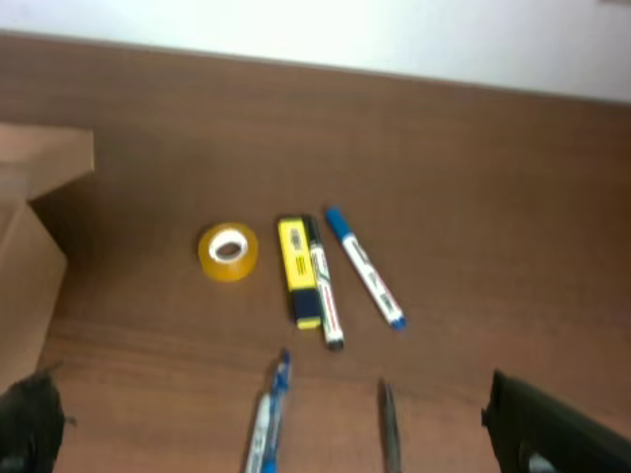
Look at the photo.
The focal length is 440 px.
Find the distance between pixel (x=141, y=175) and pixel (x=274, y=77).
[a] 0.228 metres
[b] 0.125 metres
a
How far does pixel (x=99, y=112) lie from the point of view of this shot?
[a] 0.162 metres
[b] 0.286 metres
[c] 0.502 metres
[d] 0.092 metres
c
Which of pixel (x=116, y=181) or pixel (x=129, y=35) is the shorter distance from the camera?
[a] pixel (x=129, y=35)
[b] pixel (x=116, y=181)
b
